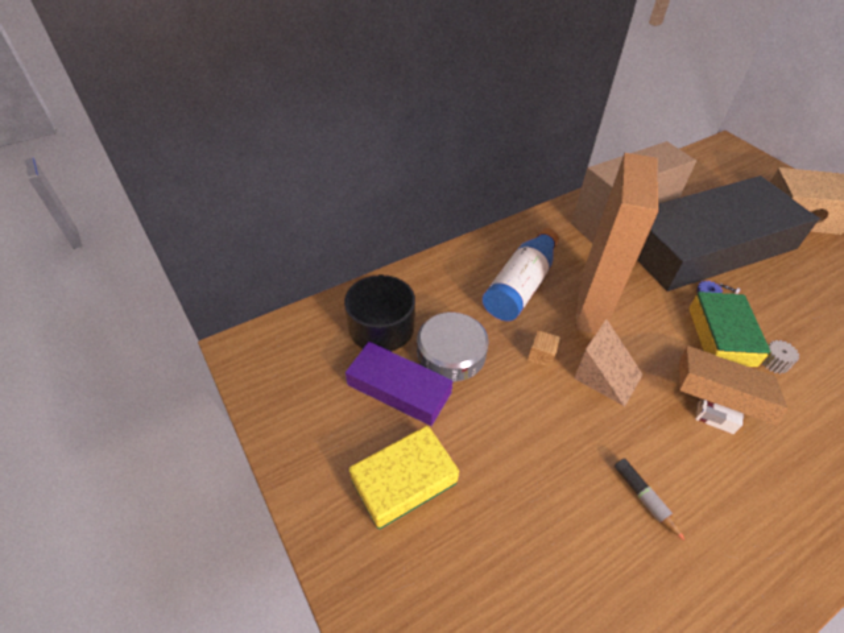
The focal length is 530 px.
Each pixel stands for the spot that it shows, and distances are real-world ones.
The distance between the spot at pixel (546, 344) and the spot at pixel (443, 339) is 12.3 cm.
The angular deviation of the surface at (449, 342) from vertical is 90°.
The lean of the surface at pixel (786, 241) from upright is 0°.
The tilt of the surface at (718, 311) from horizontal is 0°.
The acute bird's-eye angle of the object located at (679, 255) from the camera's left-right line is 22°.
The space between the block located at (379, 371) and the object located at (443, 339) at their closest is 0.7 cm.
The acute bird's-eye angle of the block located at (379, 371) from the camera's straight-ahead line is 63°.
